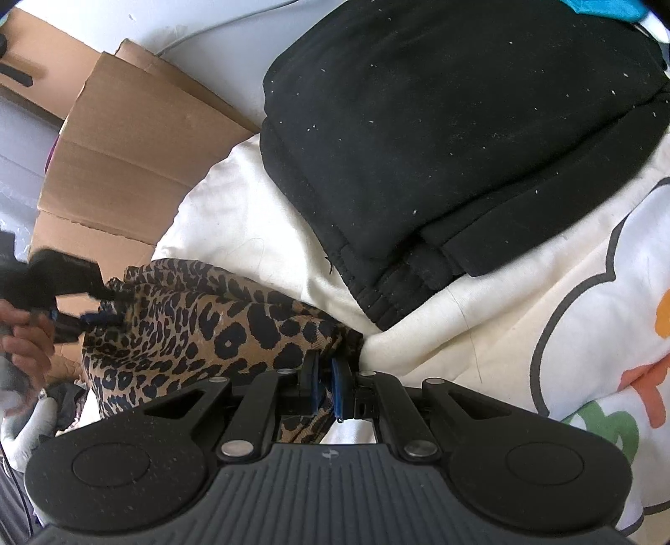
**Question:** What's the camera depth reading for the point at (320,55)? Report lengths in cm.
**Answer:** Around 19.5 cm.

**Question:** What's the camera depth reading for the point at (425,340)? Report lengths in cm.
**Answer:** Around 12.5 cm.

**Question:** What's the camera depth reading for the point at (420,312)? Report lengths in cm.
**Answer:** Around 13.0 cm.

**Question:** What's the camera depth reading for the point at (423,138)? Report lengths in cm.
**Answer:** Around 12.4 cm.

